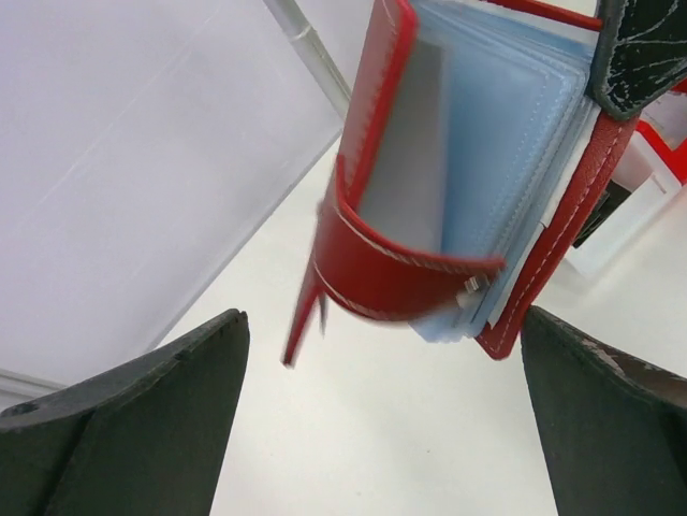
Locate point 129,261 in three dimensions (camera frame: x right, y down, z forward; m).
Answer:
(-0.299, 0.005, 0.684)

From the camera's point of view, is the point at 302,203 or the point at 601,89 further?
the point at 302,203

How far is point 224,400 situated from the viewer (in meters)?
0.129

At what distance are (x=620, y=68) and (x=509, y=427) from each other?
14.32 inches

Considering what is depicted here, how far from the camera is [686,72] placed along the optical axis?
0.098 m

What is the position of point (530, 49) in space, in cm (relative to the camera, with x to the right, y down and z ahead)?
(4.7, -5.3, 11.3)

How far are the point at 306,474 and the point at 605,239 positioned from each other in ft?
1.239

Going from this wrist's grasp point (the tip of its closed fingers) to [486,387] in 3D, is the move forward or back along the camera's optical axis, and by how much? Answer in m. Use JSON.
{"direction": "forward", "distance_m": 0.277}

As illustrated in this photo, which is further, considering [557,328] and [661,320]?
[661,320]

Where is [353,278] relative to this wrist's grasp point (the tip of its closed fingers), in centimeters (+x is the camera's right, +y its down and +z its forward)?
(-1.0, -1.4, -3.2)

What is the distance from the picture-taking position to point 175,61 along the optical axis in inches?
23.55

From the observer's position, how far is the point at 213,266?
29.48 inches

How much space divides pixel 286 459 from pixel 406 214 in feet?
1.509

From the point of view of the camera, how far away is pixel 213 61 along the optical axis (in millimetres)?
621

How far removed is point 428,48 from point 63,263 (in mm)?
645

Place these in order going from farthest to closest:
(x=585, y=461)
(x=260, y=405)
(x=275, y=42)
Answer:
(x=275, y=42) → (x=260, y=405) → (x=585, y=461)

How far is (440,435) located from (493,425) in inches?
2.03

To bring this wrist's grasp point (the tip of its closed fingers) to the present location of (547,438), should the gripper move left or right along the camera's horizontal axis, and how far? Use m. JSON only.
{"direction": "right", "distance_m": 0.041}

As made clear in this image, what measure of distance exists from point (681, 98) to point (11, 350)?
0.861 m

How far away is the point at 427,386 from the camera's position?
0.459 meters

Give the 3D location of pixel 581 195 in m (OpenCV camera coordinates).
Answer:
(0.063, -0.017, 0.118)

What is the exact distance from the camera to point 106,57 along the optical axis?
56.0cm

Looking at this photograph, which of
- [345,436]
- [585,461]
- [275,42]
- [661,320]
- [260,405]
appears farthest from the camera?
[275,42]

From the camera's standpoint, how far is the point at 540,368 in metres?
0.123

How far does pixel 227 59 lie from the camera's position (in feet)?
2.060

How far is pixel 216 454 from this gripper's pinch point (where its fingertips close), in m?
0.061

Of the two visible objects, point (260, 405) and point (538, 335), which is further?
point (260, 405)
